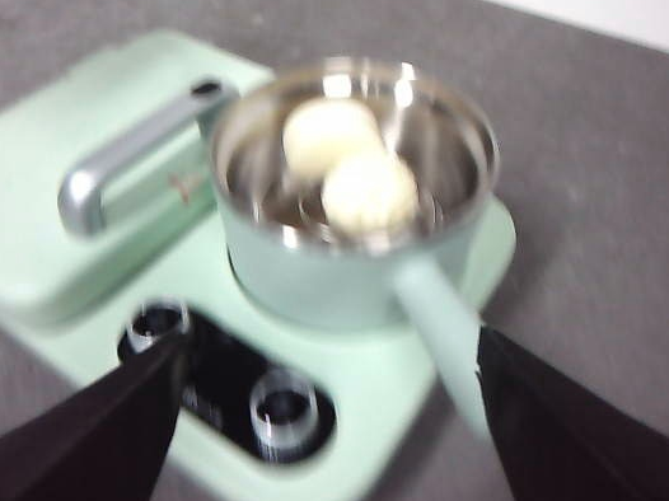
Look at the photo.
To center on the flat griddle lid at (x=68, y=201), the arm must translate left.
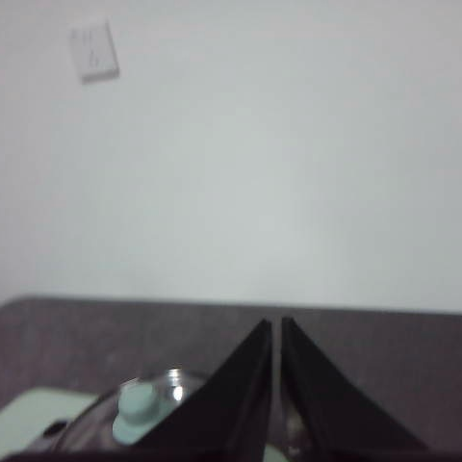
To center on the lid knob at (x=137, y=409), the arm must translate left.
